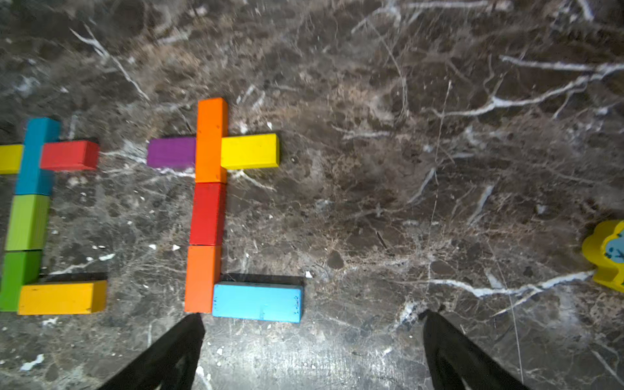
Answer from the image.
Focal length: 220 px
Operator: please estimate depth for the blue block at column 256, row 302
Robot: About 20.8 cm
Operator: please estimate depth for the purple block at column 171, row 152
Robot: About 24.1 cm
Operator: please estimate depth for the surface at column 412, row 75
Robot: About 23.3 cm
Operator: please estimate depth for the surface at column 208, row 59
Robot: About 26.8 cm
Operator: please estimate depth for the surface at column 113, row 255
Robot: About 24.9 cm
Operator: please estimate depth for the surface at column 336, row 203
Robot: About 22.6 cm
